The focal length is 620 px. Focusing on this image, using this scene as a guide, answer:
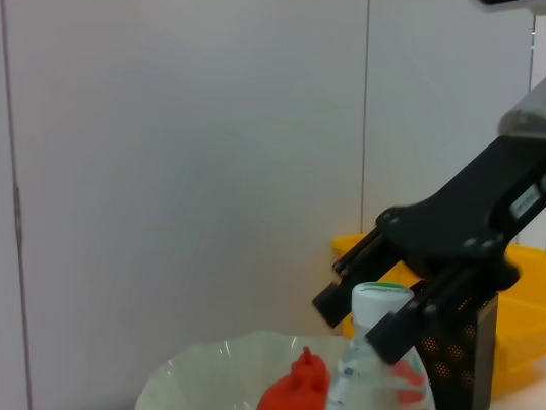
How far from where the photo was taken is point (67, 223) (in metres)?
0.512

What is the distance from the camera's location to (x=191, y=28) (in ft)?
1.860

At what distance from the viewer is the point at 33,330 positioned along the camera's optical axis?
0.505 m

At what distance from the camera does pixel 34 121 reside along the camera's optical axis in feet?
1.588

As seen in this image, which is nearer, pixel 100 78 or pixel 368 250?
pixel 368 250

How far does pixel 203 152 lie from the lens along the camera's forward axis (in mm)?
591

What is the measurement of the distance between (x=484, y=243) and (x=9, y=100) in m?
0.357

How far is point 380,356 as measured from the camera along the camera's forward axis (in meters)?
0.296

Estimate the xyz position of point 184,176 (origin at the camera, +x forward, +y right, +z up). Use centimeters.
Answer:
(58.0, -8.3, 2.7)

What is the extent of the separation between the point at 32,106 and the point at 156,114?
4.27 inches

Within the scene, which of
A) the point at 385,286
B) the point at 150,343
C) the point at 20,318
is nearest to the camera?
the point at 385,286

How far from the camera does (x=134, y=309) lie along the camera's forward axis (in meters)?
0.563

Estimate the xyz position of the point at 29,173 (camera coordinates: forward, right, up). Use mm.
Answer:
(488, -190, 25)

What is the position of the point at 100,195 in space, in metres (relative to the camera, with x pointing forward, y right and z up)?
(0.528, -0.147, 0.008)

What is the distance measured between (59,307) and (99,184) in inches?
4.26

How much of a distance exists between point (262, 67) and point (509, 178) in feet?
1.117

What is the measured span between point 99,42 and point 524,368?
1.735 feet

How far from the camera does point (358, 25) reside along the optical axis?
0.713m

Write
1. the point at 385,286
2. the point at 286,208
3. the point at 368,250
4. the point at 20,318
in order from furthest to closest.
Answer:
the point at 286,208 > the point at 20,318 > the point at 368,250 > the point at 385,286

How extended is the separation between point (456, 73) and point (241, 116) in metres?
0.382

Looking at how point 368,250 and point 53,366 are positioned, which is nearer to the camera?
point 368,250

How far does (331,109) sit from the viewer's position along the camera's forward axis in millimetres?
699
